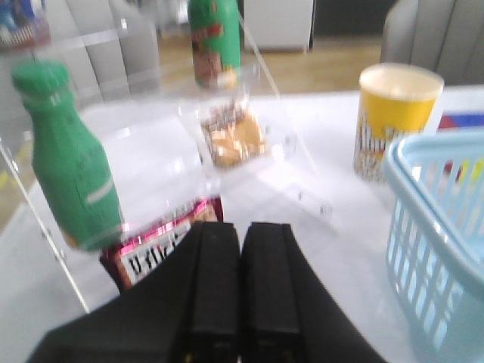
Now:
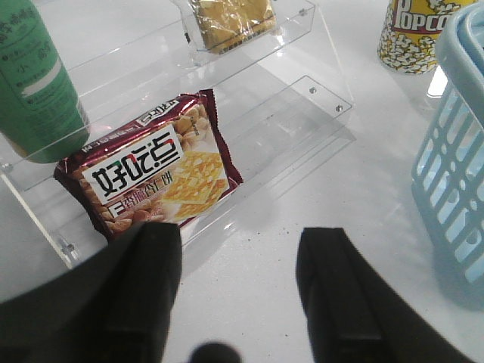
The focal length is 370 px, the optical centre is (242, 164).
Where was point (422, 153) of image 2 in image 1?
[389, 244]
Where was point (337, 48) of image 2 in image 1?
[320, 162]
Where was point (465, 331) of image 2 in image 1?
out of view
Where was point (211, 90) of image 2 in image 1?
[218, 197]
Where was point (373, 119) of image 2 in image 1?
[353, 219]
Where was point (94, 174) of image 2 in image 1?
[129, 260]
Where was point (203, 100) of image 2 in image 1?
[212, 204]
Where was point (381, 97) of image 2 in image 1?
[358, 201]
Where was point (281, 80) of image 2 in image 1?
[275, 188]
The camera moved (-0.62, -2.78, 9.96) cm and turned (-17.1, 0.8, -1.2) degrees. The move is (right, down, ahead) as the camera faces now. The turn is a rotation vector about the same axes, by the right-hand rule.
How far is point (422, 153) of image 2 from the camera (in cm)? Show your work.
In image 1: (389, 244)
Lens distortion: small
Without the rotation = (389, 244) rotated by (17.1, -0.8, 1.2) degrees = (380, 135)
Disparity in x = 380 − 422 = -42 px
Pixels from centre = 380 − 242 = 138 px
Depth = (focal length × move right − pixels from centre × move ahead) / disparity = (370 × (-0.62) − 138 × 9.96) / (-42) = (-229.4 − 1374.48) / (-42) = -1603.88 / (-42) = 38.2 cm
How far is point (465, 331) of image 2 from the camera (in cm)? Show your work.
In image 1: out of view, so can't triangulate
Depth by eye ≈ 32.7 cm
